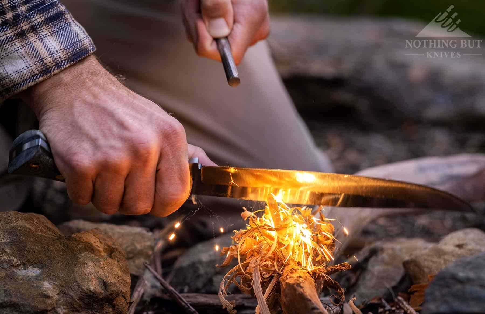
Please compute the straight-line distance between the bowie knife at (x=263, y=181) and the ferrocerium rod at (x=228, y=61). In mm, please. 111 mm.
ok so point (x=19, y=120) and the bowie knife at (x=263, y=181), which one is further away from the camera in this shot Point (x=19, y=120).
What's the distance between the gray rock at (x=123, y=237) and point (x=59, y=161), in mm? 120 mm.
how far away is the gray rock at (x=123, y=237) from the camera in this shot
In mm, please. 491 mm.
Could you check which is nearer to the camera, the ferrocerium rod at (x=228, y=61) or point (x=9, y=63)? Point (x=9, y=63).
Point (x=163, y=157) to point (x=9, y=63), how far, in mm? 128 mm.
what is distance of point (x=163, y=157) to the camera
In mm, please. 405 mm.
Along the viewing direction, how far away is point (x=59, y=161), in mm? 390 mm.
